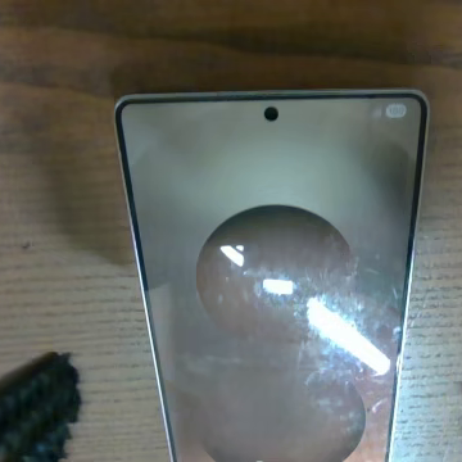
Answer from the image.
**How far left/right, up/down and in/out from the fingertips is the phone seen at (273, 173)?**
0.1 cm left, 3.7 cm up and 3.6 cm forward

